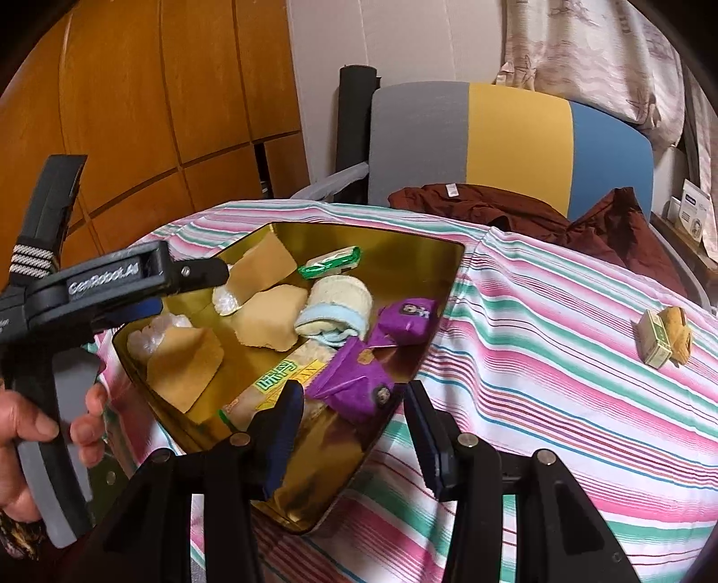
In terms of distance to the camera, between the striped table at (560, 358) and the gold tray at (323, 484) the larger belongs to the striped table.
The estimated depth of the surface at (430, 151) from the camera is 816 mm.
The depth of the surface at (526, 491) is 55 mm.
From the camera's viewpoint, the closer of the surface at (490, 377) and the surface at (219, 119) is the surface at (490, 377).
